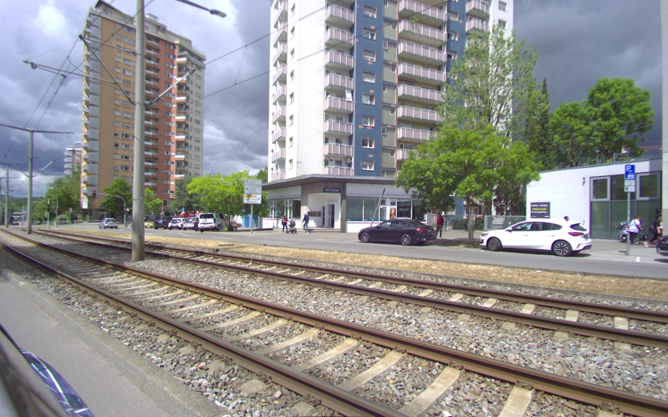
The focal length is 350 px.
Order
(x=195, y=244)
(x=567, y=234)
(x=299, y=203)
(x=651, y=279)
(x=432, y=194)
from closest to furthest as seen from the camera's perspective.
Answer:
(x=651, y=279), (x=567, y=234), (x=195, y=244), (x=432, y=194), (x=299, y=203)

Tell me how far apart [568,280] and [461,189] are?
1174 centimetres

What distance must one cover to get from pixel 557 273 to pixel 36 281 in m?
12.9

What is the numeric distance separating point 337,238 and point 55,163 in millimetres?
29266

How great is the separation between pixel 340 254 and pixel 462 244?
30.5 feet

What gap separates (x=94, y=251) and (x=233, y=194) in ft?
61.4

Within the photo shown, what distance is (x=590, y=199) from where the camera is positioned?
2405 cm

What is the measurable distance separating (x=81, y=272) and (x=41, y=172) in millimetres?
31032

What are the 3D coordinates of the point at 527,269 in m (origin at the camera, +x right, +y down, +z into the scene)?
(5.49, 1.67, 9.58)

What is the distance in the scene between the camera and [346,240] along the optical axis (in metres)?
24.7

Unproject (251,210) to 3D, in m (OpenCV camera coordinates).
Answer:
(-7.90, 0.27, 35.49)

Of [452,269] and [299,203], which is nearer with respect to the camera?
[452,269]

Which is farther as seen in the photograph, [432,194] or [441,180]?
[432,194]

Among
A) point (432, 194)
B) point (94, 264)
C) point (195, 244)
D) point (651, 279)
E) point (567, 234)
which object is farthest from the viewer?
point (432, 194)

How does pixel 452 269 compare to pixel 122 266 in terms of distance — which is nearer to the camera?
pixel 452 269

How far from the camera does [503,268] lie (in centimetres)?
998

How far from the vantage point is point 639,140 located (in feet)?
132

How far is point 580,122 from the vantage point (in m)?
40.5

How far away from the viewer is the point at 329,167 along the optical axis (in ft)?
144

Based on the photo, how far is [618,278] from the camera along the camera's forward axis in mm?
8345

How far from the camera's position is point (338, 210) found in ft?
104

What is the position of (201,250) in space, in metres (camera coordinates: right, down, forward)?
(-5.83, 1.90, 15.91)

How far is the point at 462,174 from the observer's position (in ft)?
65.1
